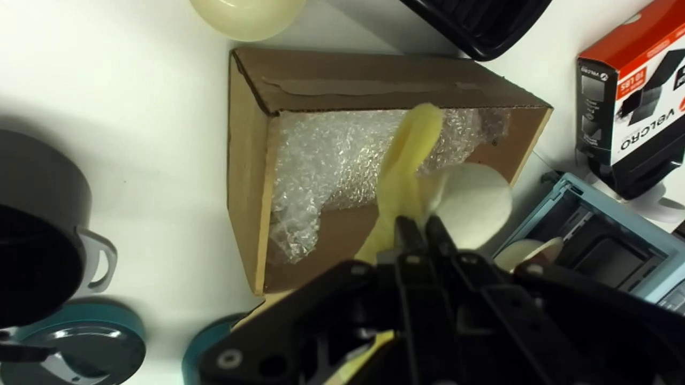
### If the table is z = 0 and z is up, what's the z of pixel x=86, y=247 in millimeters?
85 millimeters

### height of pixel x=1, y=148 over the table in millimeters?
35 millimeters

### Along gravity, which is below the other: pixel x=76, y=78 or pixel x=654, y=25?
pixel x=76, y=78

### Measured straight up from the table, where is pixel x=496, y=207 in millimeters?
216 millimeters

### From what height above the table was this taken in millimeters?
315 millimeters

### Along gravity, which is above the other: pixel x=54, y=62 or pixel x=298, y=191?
pixel x=298, y=191

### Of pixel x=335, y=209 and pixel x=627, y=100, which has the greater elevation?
pixel x=627, y=100

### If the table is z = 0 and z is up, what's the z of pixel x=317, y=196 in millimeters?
32 millimeters

